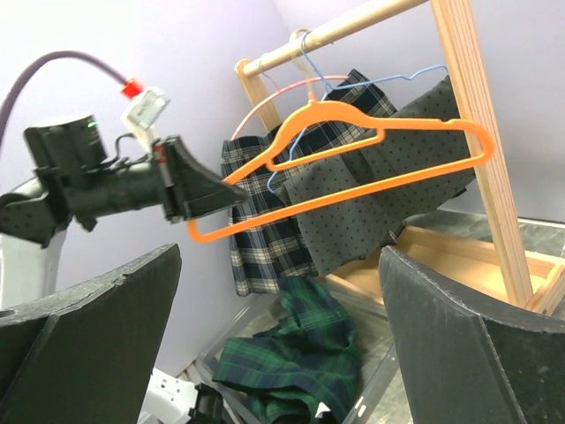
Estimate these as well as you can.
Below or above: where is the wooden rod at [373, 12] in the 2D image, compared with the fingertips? In the 2D image, the wooden rod at [373, 12] is above the fingertips.
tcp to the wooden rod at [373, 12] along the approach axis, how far Roughly 40.3 centimetres ahead of the tips.
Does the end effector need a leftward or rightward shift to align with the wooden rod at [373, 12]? Right, no doubt.
